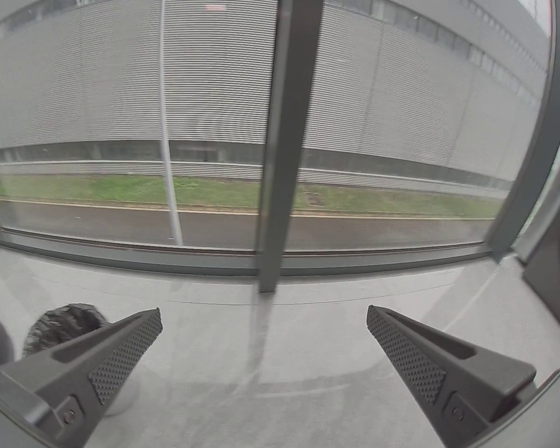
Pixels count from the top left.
the spot at (307, 90) camera distance: 16.1 inches
the spot at (296, 253) camera distance: 35.3 inches
the spot at (346, 354) camera distance: 24.4 inches
the spot at (224, 218) camera distance: 31.2 inches
the spot at (359, 236) camera distance: 36.5 inches
the spot at (246, 103) camera distance: 21.9 inches
depth reading for the spot at (183, 363): 20.3 inches
the spot at (183, 363) → the spot at (346, 354) length: 18.8 inches
